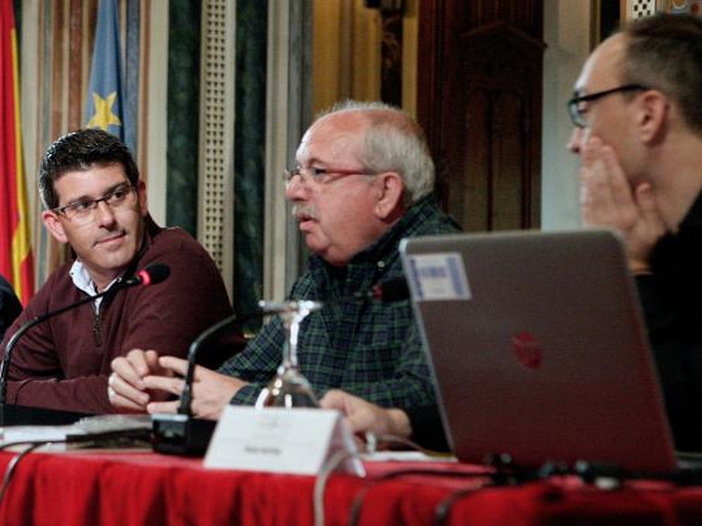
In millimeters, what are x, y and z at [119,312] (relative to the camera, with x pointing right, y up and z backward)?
(-681, -147, -3963)

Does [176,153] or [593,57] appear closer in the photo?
[593,57]

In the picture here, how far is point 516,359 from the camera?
1.77 meters

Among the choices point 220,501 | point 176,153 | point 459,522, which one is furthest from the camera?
point 176,153

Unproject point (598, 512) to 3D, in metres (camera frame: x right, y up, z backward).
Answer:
(0.26, -0.27, -1.43)

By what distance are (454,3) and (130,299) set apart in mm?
2841

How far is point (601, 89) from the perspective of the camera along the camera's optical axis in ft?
7.97

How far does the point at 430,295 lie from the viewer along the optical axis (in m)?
1.86

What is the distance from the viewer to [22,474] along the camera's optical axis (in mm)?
2143

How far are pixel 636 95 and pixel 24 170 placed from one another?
168 inches

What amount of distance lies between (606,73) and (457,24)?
387cm

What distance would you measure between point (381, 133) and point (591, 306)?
172 centimetres

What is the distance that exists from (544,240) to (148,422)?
1.10 meters

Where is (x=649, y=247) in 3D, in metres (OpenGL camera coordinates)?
(0.52, 0.03, -2.35)

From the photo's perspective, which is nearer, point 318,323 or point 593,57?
point 593,57

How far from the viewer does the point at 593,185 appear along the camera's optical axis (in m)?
2.44

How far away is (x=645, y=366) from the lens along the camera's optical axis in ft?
5.35

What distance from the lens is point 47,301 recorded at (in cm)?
423

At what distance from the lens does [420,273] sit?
6.04ft

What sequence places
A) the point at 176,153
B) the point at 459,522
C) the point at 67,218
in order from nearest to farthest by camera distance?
the point at 459,522
the point at 67,218
the point at 176,153

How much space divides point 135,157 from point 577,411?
4134mm

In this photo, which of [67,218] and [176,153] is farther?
[176,153]

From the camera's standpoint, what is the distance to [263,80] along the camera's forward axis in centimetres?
564
